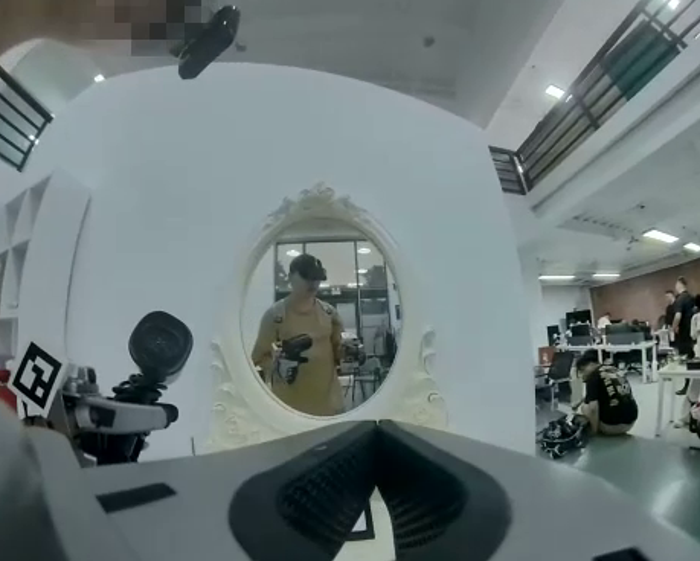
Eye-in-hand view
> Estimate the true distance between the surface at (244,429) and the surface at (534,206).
350.2cm.
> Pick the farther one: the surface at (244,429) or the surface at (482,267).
The surface at (482,267).
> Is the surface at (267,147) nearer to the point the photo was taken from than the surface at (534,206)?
Yes.
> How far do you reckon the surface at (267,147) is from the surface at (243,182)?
16.3cm.
